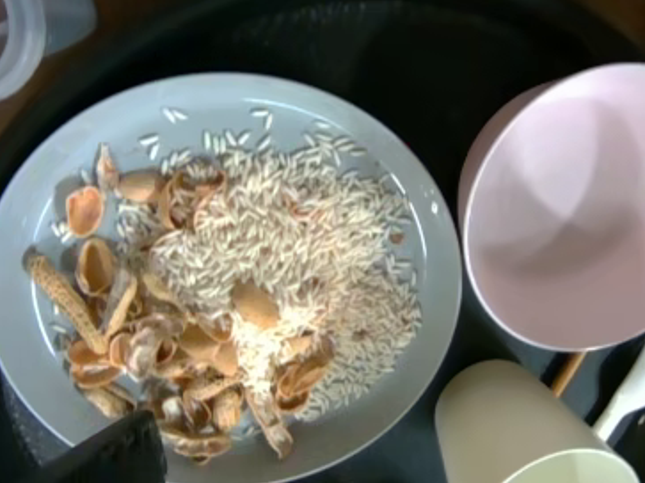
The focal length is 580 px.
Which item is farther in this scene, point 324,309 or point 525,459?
point 324,309

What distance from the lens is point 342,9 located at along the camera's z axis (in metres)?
0.223

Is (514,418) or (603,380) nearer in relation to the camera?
(514,418)

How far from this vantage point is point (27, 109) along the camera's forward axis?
217 millimetres

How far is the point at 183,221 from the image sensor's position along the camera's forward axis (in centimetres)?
23.6

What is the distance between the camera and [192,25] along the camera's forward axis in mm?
211

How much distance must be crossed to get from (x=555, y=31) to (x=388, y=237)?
11.2cm

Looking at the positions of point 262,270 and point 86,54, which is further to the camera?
point 262,270

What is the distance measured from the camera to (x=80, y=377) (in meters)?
0.259

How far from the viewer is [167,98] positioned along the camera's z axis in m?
0.219

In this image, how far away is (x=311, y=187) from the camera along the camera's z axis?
240mm

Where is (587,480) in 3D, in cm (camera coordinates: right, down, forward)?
(11.6, 10.5, 23.8)

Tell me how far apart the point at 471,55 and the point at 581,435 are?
0.162 meters

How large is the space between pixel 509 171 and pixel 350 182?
72mm

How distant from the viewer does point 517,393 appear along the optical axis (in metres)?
0.250

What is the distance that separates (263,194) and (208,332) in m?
0.059

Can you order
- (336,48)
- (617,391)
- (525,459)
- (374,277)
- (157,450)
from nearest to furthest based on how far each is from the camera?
(157,450)
(525,459)
(336,48)
(374,277)
(617,391)

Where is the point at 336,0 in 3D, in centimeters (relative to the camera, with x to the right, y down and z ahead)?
(0.6, -9.2, 22.0)

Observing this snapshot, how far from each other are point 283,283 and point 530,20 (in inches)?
5.79

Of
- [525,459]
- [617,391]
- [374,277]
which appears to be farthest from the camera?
[617,391]

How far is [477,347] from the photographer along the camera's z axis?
28.3 cm

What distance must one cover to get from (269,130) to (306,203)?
3.2 centimetres

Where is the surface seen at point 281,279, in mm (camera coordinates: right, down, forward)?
(-16, 15, 238)
